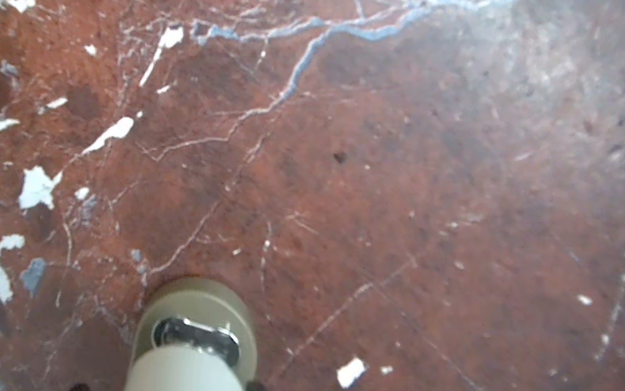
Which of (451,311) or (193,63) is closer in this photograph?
(193,63)

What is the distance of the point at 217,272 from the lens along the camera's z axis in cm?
11.3

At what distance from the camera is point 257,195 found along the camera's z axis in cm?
11.1

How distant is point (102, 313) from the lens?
112mm

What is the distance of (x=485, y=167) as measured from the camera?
11.6 cm

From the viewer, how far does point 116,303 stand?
0.368ft

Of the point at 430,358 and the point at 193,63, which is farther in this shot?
the point at 430,358

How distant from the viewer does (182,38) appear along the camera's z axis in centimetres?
10.0

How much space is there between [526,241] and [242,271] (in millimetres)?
59

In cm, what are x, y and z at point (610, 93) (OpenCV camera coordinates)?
(5.6, -2.0, 11.5)

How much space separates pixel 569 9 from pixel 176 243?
0.301ft

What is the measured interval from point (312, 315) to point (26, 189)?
0.072 metres

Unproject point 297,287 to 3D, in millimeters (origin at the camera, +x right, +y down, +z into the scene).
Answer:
(-5, 19, 117)

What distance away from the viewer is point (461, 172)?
0.115 m

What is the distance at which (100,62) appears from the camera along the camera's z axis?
0.324 ft

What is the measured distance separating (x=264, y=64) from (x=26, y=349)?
3.47 inches

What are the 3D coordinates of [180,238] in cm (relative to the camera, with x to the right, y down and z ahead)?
(-3.1, 1.0, 11.1)

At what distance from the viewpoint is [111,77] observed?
10.0cm

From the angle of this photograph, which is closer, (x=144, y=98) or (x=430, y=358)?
(x=144, y=98)

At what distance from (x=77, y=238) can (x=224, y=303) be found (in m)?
0.038
